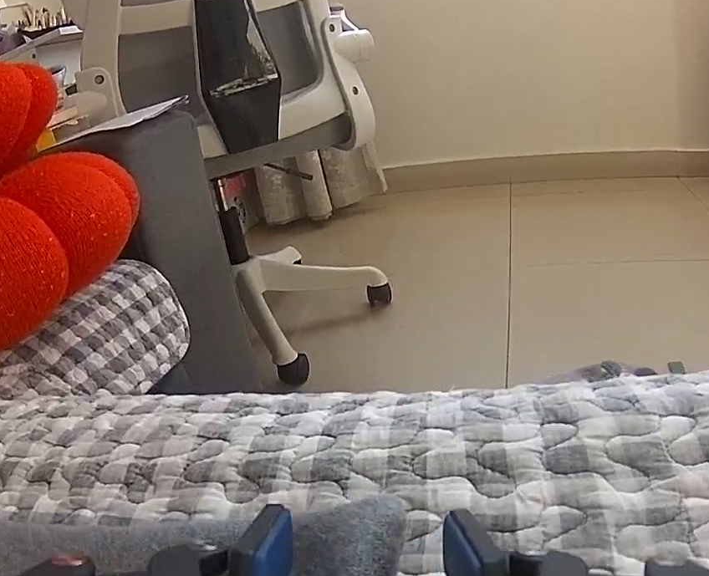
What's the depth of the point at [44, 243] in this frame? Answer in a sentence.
The point at [44, 243] sits 45.0 centimetres from the camera.
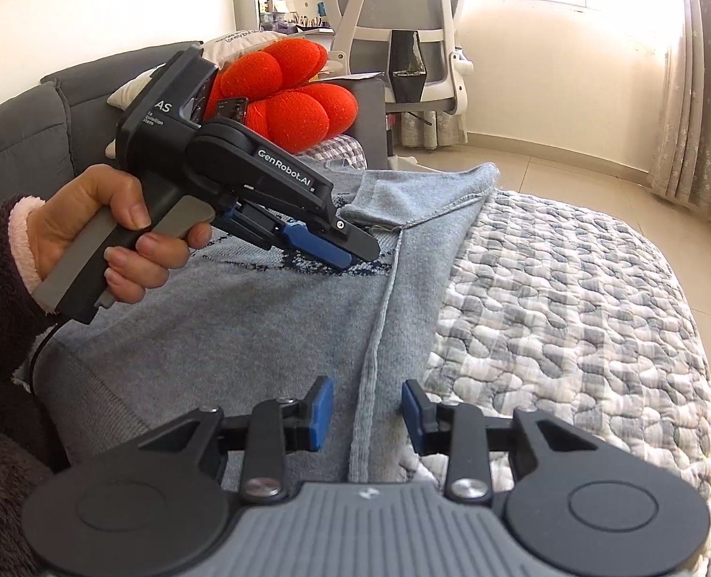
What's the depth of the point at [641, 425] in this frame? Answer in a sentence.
The point at [641, 425] sits 14.0 centimetres from the camera.
